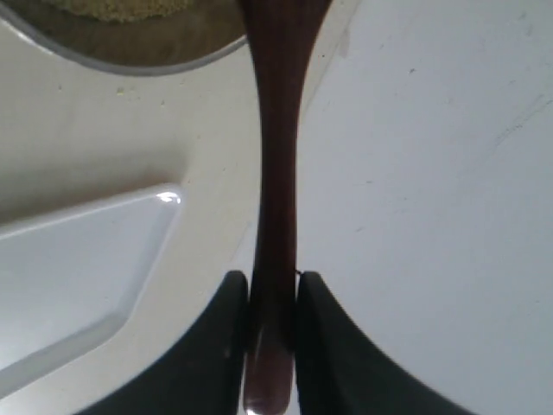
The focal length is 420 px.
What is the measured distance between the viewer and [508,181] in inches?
11.97

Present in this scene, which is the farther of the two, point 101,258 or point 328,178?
point 328,178

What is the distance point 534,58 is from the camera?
0.275 metres

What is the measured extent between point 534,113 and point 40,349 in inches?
15.68

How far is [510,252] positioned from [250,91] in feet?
0.736

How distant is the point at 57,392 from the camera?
1.362 ft

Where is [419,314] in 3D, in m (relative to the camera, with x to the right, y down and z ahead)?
(0.128, 0.110, 0.379)

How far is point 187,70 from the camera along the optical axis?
148 millimetres

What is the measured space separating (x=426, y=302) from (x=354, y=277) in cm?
7.0

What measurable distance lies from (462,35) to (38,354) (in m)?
0.398

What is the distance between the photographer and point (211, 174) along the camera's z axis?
13.74 inches

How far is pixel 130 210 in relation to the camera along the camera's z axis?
0.299 meters

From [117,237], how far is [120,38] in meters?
0.201

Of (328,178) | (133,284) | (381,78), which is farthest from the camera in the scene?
(328,178)

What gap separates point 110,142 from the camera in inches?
9.45

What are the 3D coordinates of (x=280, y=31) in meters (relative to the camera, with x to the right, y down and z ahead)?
(0.001, -0.035, 0.094)

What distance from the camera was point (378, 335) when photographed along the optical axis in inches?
16.33

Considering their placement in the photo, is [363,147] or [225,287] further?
[363,147]

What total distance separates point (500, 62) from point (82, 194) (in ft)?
0.920

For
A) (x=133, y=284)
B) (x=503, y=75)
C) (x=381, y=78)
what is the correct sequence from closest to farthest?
(x=503, y=75) < (x=381, y=78) < (x=133, y=284)

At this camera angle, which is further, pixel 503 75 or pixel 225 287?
pixel 503 75

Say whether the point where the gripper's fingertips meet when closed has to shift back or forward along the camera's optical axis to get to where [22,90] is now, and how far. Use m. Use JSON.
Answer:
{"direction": "forward", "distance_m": 0.062}

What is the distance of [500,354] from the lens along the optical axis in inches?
13.41

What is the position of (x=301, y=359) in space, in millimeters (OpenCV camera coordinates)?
(6, 40, 100)

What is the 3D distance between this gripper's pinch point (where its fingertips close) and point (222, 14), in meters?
0.108

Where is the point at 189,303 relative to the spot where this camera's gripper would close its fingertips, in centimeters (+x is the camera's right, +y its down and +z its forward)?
(-10.5, 11.0, 40.9)

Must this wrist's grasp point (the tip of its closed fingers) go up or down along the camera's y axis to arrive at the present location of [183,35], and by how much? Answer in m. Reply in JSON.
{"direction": "up", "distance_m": 0.087}
